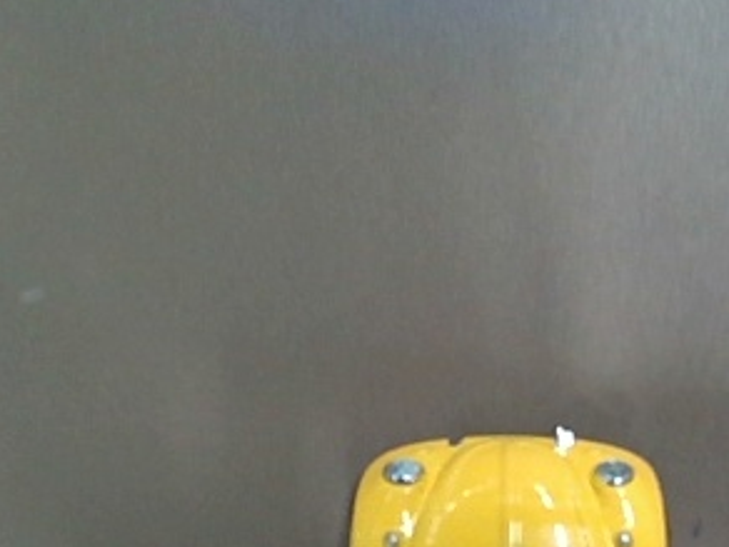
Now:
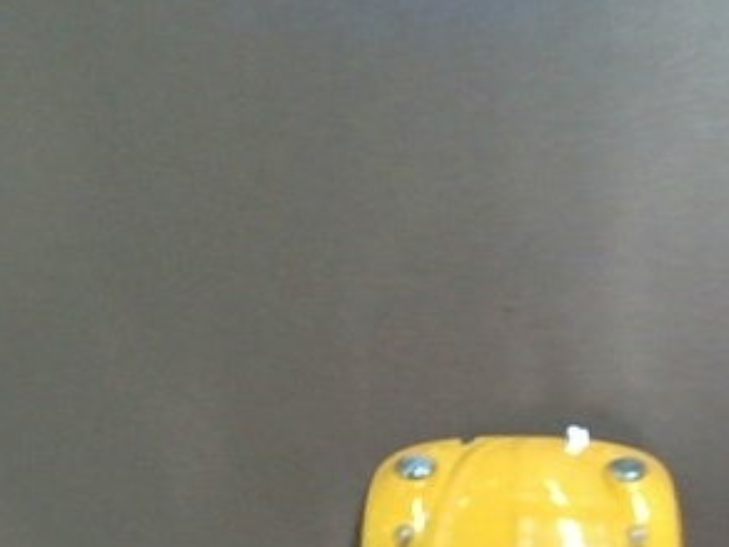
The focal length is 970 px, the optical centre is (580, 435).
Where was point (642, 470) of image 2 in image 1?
moved
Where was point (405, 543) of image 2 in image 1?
moved
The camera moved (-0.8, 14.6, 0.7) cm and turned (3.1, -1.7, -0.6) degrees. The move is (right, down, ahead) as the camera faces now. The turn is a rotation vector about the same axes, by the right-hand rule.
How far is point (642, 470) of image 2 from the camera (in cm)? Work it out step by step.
In image 1: it moved, so can't triangulate
Estimated depth ≈ 14.2 cm
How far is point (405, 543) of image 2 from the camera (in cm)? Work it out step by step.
In image 1: it moved, so can't triangulate
Estimated depth ≈ 13.7 cm
